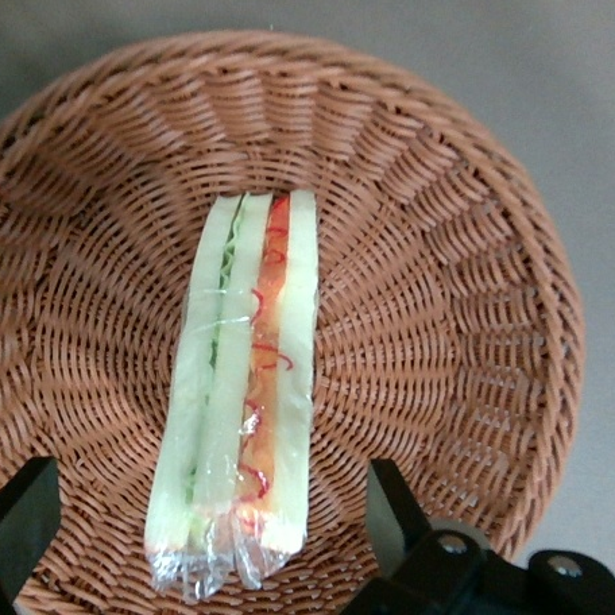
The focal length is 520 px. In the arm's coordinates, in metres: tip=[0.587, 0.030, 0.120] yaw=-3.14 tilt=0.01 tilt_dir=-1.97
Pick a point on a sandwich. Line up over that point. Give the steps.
Sandwich: at (240, 398)
Where the gripper would land: (217, 465)
Error right in the image ≈ 0.007 m
Error up in the image ≈ 0.016 m
Image right, in the arm's axes = (cos(yaw), sin(yaw)) = (cos(-3.14), sin(-3.14)) = (-1.000, -0.002)
Image up, in the arm's axes = (-sin(yaw), cos(yaw)) = (0.002, -1.000)
Move = error right × image right + error up × image up = 0.007 × (-1.000, -0.002) + 0.016 × (0.002, -1.000) = (-0.007, -0.016) m
Target = tip + move = (0.587, 0.030) + (-0.007, -0.016) = (0.580, 0.014) m
Length of the move = √((-0.007)² + (-0.016)²) = 0.017 m
Lined up already (within 0.02 m)? 0.017 < 0.02, so yes
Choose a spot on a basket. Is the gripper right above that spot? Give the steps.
Basket: at (441, 278)
Where the gripper would land: (217, 465)
Error right in the image ≈ 0.106 m
Error up in the image ≈ 0.045 m
Image right, in the arm's axes = (cos(yaw), sin(yaw)) = (cos(-3.14), sin(-3.14)) = (-1.000, -0.002)
Image up, in the arm's axes = (-sin(yaw), cos(yaw)) = (0.002, -1.000)
Move = error right × image right + error up × image up = 0.106 × (-1.000, -0.002) + 0.045 × (0.002, -1.000) = (-0.106, -0.045) m
Target = tip + move = (0.587, 0.030) + (-0.106, -0.045) = (0.481, -0.015) m
Length of the move = √((-0.106)² + (-0.045)²) = 0.115 m
Lined up (within 0.02 m)? 0.115 ≥ 0.02, so no
